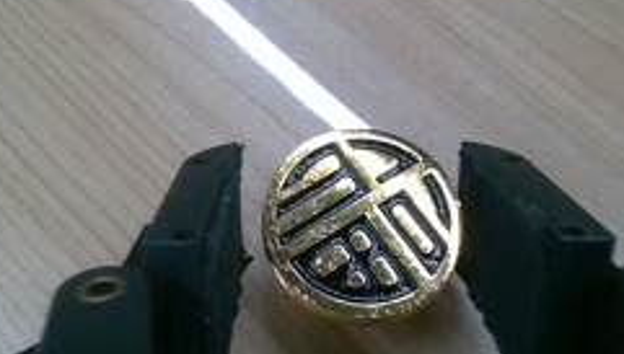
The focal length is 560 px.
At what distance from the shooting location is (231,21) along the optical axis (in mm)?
144

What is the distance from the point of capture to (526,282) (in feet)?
0.24

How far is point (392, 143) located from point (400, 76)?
5.7 cm

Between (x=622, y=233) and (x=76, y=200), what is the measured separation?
0.12 m

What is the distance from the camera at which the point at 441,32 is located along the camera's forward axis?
0.469ft

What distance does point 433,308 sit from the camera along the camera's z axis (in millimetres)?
115

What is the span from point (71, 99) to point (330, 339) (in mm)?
83

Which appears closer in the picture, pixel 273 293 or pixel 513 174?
pixel 513 174

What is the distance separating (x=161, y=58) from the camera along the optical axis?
5.49 inches

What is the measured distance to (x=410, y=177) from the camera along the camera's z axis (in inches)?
3.29

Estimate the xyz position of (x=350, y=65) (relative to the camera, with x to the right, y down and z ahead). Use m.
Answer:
(0.010, -0.028, 0.139)

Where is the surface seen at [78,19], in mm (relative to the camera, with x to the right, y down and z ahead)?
(-61, -42, 144)

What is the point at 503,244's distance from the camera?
0.260 feet

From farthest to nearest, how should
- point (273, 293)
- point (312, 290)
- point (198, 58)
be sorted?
point (198, 58) > point (273, 293) > point (312, 290)

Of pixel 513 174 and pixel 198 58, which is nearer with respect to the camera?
pixel 513 174

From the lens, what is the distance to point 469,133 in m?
0.13

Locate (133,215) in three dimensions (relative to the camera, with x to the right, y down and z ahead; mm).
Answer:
(-39, 8, 123)

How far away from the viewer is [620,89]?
13.6cm

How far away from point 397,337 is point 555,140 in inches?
2.32

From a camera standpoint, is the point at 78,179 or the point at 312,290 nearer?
the point at 312,290

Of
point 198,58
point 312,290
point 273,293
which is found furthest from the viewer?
point 198,58

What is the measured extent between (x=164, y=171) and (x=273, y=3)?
0.05 m

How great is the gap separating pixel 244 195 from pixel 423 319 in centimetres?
4.3
